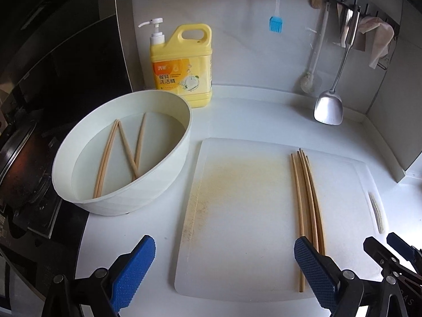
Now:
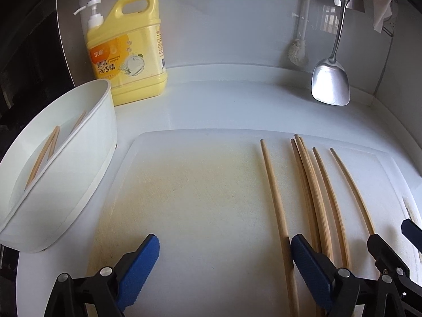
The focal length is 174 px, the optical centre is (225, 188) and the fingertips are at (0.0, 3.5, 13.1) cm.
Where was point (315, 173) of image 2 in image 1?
[308, 178]
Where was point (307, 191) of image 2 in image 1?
[304, 193]
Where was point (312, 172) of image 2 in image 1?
[307, 178]
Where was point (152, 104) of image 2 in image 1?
[203, 114]
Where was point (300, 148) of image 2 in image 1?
[302, 159]
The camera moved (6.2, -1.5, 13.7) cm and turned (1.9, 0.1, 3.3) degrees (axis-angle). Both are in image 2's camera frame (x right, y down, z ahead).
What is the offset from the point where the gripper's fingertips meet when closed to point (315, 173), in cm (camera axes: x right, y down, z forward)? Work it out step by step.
In image 1: (308, 178)
Lens distortion: too large to triangulate
Depth by eye: about 15.5 cm
Right of the camera: about 8.9 cm
Down from the camera: about -1.5 cm
From the fingertips = (right, down, depth) - fingertips = (8.9, -1.5, 15.5) - (0.0, 3.5, 13.1) = (8.9, -5.0, 2.4) cm
Would the fingertips close on that exact spot? no
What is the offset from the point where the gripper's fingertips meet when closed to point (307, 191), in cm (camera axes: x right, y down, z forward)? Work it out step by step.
In image 1: (304, 193)
Lens distortion: too large to triangulate
Depth by eye: about 14.0 cm
Right of the camera: about 7.1 cm
Down from the camera: about 0.2 cm
From the fingertips = (right, down, depth) - fingertips = (7.1, 0.2, 14.0) - (0.0, 3.5, 13.1) = (7.1, -3.3, 0.9) cm
Would the fingertips close on that exact spot? no
